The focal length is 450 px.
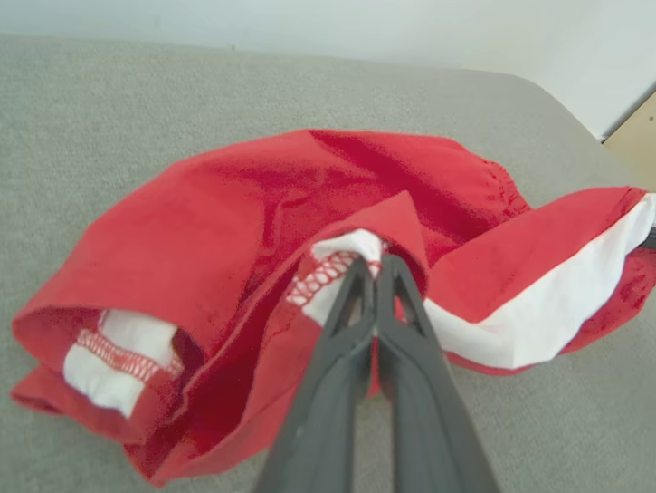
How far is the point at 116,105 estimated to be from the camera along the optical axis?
277mm

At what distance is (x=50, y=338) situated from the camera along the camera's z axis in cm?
15.6

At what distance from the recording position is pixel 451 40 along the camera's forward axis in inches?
28.02

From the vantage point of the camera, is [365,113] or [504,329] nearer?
[504,329]

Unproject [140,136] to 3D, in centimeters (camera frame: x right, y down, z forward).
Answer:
(-10.9, -6.5, 26.6)

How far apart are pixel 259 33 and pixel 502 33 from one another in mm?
462

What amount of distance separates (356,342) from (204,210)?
13.4cm

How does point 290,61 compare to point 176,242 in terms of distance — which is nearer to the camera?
point 176,242

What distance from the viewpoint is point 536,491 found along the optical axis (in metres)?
0.241

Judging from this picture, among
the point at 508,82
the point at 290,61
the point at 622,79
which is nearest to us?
the point at 290,61

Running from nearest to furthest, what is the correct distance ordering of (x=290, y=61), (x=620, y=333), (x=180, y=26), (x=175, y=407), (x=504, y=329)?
(x=175, y=407), (x=504, y=329), (x=620, y=333), (x=290, y=61), (x=180, y=26)

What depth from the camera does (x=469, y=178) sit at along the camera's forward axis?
280 mm

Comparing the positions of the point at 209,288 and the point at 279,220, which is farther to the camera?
the point at 279,220

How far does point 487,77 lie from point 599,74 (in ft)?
2.276

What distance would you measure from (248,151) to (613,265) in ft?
0.615

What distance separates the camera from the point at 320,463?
0.059 metres

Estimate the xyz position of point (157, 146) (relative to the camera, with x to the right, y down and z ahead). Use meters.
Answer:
(-0.099, -0.059, 0.265)

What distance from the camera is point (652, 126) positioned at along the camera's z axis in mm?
1172

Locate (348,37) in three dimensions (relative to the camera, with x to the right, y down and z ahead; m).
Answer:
(0.029, -0.295, 0.613)

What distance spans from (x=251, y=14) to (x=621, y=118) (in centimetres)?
125.3

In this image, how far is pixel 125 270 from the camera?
16.0 centimetres

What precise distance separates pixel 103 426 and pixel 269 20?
0.507 meters

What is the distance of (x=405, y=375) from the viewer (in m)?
0.071
